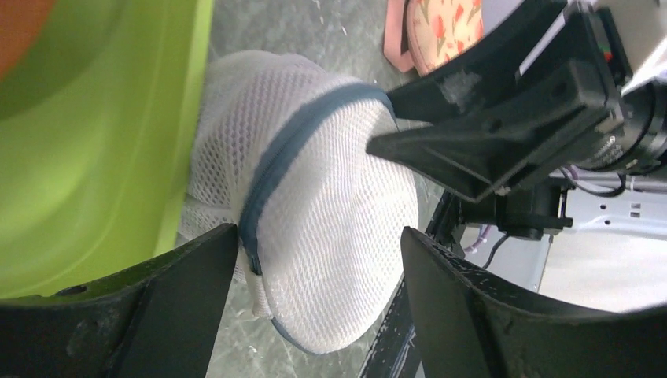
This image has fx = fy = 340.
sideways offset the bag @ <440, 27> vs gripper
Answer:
Relative to the jaws, the side-to-side position of the bag @ <440, 27> is 13.5cm to the right.
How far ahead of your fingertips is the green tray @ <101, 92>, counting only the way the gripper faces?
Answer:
To be level with the green tray, the gripper must still advance 9.6cm.
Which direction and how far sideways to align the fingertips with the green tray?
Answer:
The lateral move that lines the hand up with the green tray is 13.8cm to the left.
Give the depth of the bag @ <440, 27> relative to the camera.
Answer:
The camera's distance to the bag @ <440, 27> comes out to 41.3cm.
